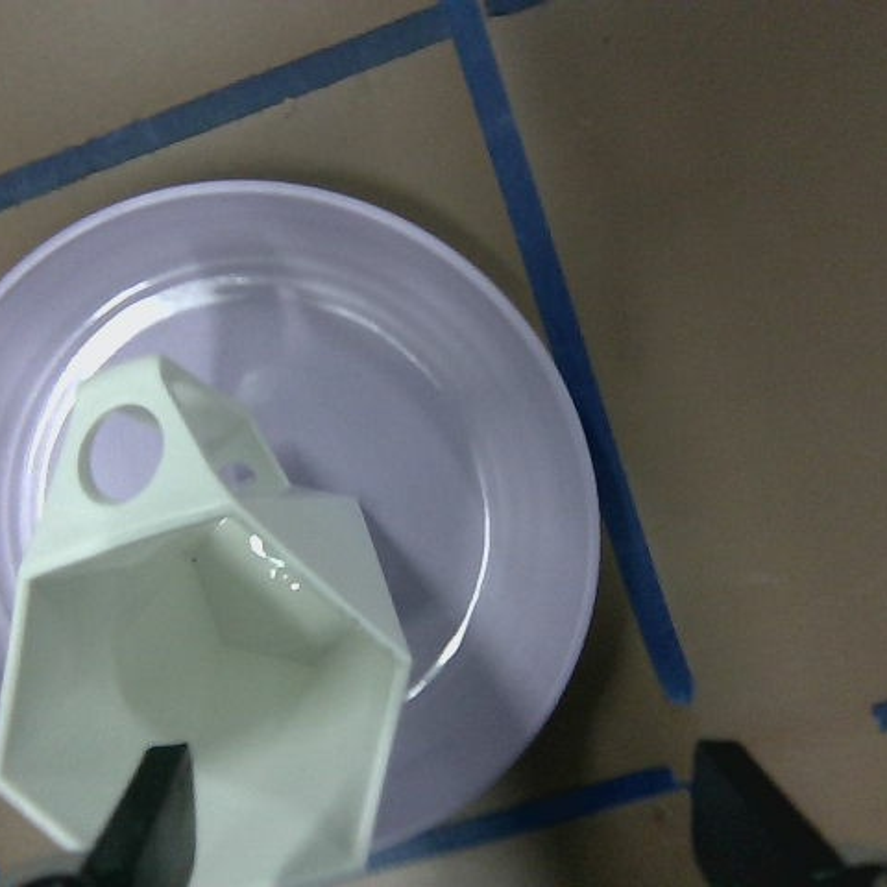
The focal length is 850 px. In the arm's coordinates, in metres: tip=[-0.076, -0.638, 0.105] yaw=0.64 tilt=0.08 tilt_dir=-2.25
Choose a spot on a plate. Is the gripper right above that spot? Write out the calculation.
Plate: pixel (400, 388)
Spot straight below the gripper: (447, 590)
Gap right in the picture ≈ -0.013 m
Gap up in the picture ≈ 0.062 m
Picture right, in the arm's axes = (cos(yaw), sin(yaw)) = (cos(0.64), sin(0.64)) = (0.802, 0.597)
Picture up, in the arm's axes = (-sin(yaw), cos(yaw)) = (-0.597, 0.802)
Move = gap right × picture right + gap up × picture up = -0.013 × (0.802, 0.597) + 0.062 × (-0.597, 0.802) = (-0.047, 0.042) m
New position = tip + move = (-0.076, -0.638) + (-0.047, 0.042) = (-0.123, -0.596) m
Length of the move = √((-0.047)² + 0.042²) = 0.063 m
Lined up (within 0.02 m)? 0.063 ≥ 0.02, so no
